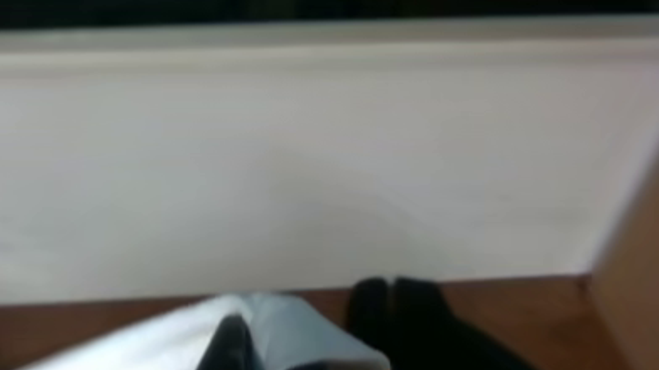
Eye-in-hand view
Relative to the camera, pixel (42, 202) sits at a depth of 59.8cm.
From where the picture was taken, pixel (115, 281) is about 70.5cm away.
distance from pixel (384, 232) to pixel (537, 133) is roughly 21.8cm
